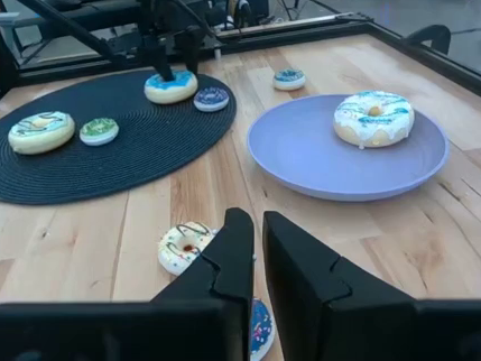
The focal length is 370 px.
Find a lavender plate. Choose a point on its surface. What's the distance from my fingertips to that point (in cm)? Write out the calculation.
Where the fingertips would meet: at (257, 225), depth ≈ 10.9 cm
Lavender plate: at (331, 170), depth ≈ 36.3 cm
Ahead = object depth - fingertip depth = 36.3 - 10.9 = 25.4 cm
Right of the fingertips ≈ 9.8 cm
Down from the fingertips ≈ -1.1 cm
Straight-line distance = √(ahead² + right² + down²) = √(25.4² + 9.8² + (-1.1)²) = 27.2 cm
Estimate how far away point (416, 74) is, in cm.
54.5
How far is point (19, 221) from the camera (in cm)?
36.0
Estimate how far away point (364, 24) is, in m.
0.750
